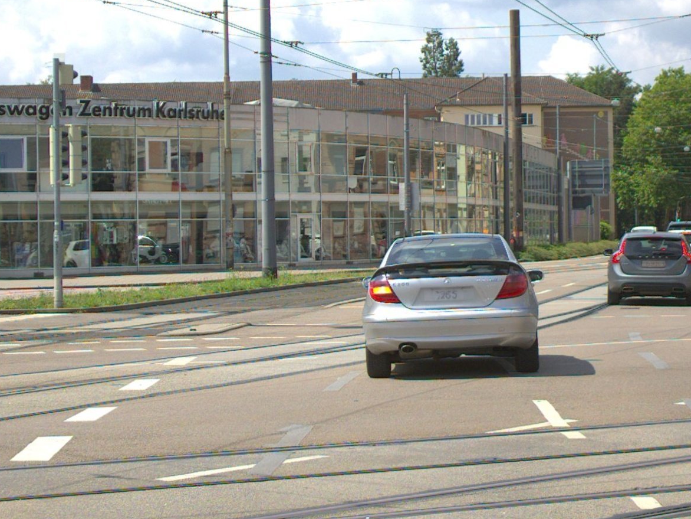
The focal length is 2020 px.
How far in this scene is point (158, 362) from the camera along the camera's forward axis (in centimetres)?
2267

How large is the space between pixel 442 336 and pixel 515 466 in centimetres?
638

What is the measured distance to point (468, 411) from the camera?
15775 millimetres

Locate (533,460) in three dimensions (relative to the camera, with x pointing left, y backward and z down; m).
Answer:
(-1.18, -12.66, 1.24)

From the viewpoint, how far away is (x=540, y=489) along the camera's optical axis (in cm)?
1134

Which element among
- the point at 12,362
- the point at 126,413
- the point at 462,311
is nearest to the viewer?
the point at 126,413

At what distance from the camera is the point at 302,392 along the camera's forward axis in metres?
17.8

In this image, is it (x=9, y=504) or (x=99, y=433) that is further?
(x=99, y=433)

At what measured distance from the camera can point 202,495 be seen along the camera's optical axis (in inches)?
433

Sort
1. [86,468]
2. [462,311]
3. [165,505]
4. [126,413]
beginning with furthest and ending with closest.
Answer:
[462,311] > [126,413] > [86,468] > [165,505]

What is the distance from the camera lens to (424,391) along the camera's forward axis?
17.3m

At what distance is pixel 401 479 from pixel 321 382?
7.30 meters

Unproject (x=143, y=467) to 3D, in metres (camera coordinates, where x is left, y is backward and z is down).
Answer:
(1.24, -12.42, 1.27)

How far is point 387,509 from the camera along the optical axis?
10572 mm

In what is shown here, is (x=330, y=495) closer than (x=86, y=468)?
Yes

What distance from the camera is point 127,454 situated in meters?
13.3

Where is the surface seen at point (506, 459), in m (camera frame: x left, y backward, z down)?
(-1.01, -12.70, 1.25)

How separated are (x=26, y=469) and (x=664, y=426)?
4754mm

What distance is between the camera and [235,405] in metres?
16.5

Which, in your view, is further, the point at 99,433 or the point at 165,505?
the point at 99,433

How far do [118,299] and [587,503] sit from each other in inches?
1127

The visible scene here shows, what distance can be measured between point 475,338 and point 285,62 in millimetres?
35996

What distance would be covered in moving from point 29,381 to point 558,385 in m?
5.56
